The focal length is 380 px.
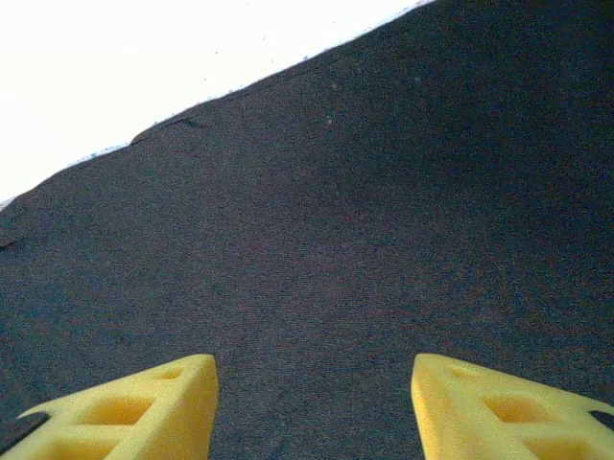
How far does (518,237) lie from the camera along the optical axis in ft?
0.423

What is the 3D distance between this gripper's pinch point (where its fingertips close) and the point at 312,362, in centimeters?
7.5

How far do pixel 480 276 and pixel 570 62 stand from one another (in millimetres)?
77

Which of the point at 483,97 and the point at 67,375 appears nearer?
the point at 483,97

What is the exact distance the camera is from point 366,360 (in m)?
0.154

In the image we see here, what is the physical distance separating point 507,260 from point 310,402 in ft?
0.331

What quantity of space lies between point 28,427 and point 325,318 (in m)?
0.115

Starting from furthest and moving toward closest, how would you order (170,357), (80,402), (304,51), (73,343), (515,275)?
(73,343) → (170,357) → (304,51) → (515,275) → (80,402)

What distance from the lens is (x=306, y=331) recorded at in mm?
166

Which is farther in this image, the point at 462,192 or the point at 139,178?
the point at 139,178

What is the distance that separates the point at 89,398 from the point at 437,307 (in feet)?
0.378

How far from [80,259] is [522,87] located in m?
0.258

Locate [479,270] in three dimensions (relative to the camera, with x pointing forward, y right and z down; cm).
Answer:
(13.5, 6.1, 1.3)

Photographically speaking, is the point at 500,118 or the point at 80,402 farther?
the point at 500,118

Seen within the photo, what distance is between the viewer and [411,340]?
14.6 cm

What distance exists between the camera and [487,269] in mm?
133

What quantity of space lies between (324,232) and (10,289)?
0.869 feet

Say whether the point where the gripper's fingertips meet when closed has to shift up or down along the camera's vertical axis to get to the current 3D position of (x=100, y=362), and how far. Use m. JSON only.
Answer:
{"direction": "down", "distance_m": 0.045}

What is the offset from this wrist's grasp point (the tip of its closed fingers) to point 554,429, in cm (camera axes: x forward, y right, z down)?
(-3.5, 3.7, -0.4)

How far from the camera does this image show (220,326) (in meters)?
0.188

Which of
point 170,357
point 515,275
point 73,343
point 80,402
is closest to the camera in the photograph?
point 80,402

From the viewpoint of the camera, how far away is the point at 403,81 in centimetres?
14.7

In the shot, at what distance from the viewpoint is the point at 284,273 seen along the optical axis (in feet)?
0.564

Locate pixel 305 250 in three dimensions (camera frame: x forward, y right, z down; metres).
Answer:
(0.167, -0.001, 0.007)

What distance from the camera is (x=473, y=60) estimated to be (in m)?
0.135

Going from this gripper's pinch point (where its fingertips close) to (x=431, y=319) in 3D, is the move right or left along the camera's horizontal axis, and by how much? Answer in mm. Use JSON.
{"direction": "right", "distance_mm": 45}

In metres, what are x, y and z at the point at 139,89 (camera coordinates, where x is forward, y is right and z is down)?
(0.218, -0.099, -0.084)
